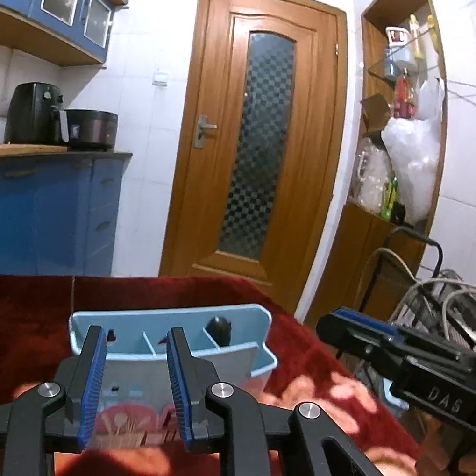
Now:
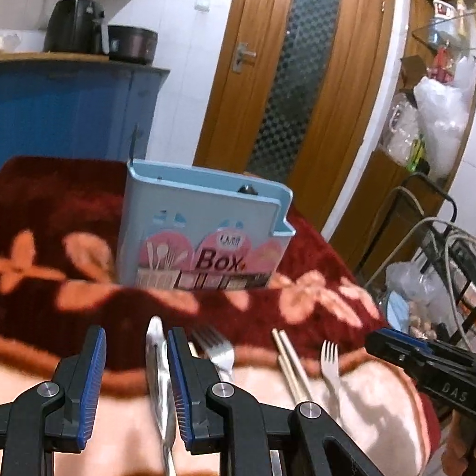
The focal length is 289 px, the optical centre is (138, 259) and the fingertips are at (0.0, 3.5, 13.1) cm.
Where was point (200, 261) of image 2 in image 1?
[167, 421]
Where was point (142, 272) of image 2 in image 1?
[101, 438]
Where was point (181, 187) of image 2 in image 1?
[134, 358]
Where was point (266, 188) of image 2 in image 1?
[240, 316]
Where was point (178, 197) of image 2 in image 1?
[131, 370]
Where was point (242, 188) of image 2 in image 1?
[211, 321]
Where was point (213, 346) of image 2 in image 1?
out of view
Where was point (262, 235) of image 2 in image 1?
[239, 377]
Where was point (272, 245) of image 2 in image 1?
[252, 384]
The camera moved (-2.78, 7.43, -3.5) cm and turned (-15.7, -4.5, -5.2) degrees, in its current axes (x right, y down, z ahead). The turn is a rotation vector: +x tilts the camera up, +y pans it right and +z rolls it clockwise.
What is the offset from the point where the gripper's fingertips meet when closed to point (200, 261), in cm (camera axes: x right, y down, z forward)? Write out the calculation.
Match in image 1: (167, 421)
Lens distortion: too large to triangulate
Depth: about 27.9 cm
Right of the camera = (x - centre x) * depth / focal length = (200 - 138) * 27.9 / 289 = 6.0 cm
Down from the camera = (y - centre y) * depth / focal length = (261 - 259) * 27.9 / 289 = 0.2 cm
Offset = (right, down, depth) - fingertips = (6.0, 0.2, 27.9) - (0.0, 3.5, 13.1) = (6.0, -3.3, 14.8) cm
If I closed now, would that point be between the fingertips? no
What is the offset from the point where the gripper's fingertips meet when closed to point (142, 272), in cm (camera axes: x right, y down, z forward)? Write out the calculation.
Match in image 1: (101, 438)
Lens distortion: too large to triangulate
Depth: about 28.1 cm
Right of the camera = (x - centre x) * depth / focal length = (142 - 138) * 28.1 / 289 = 0.4 cm
Down from the camera = (y - centre y) * depth / focal length = (272 - 259) * 28.1 / 289 = 1.3 cm
Offset = (right, down, depth) - fingertips = (0.4, 1.3, 28.1) - (0.0, 3.5, 13.1) = (0.4, -2.2, 15.0) cm
If I closed now, would that point be between the fingertips? no
